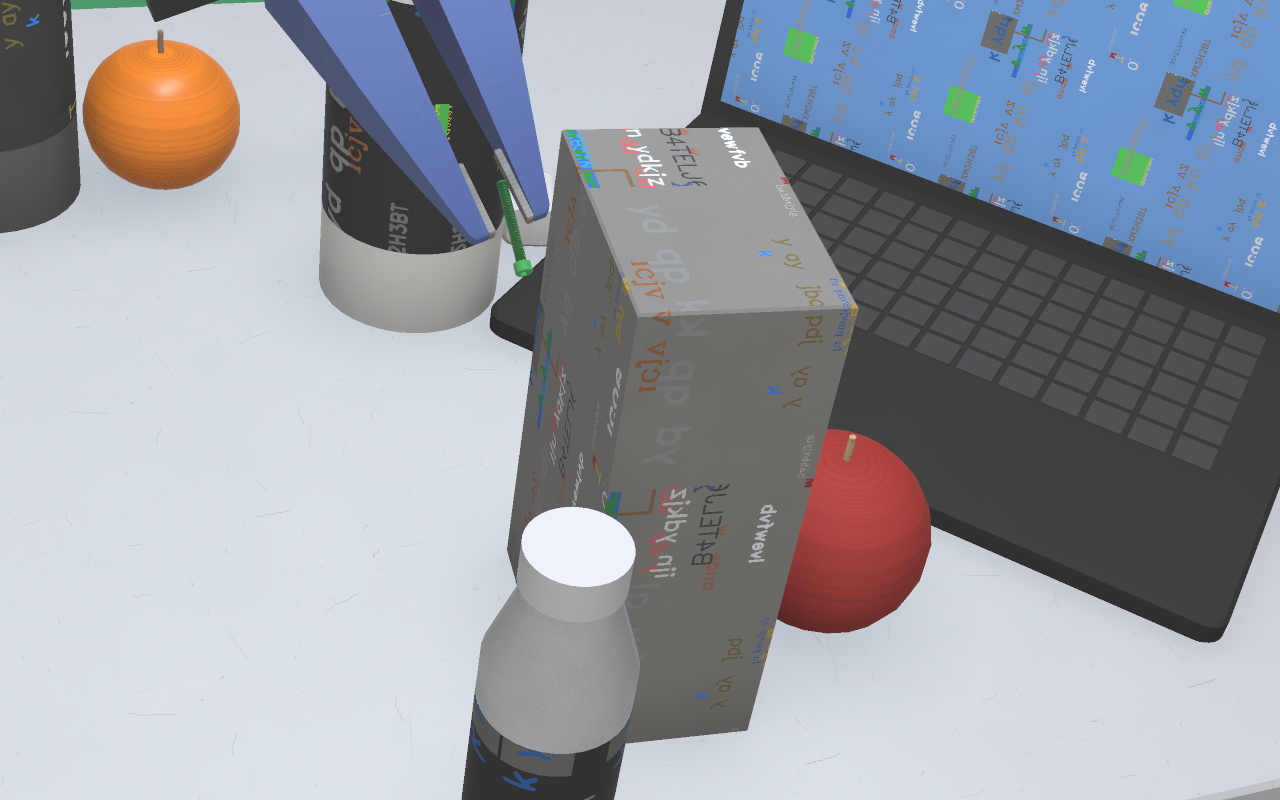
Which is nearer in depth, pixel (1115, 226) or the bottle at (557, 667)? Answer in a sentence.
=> The bottle at (557, 667) is closer to the camera.
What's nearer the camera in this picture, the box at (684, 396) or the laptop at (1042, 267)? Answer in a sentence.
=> Pretty sure it's the box.
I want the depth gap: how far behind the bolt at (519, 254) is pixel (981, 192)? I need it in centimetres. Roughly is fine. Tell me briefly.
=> Looks like 39 centimetres.
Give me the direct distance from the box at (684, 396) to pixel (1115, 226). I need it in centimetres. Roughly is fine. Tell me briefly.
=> Around 40 centimetres.
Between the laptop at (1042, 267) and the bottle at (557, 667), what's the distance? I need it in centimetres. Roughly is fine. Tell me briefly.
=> Around 44 centimetres.
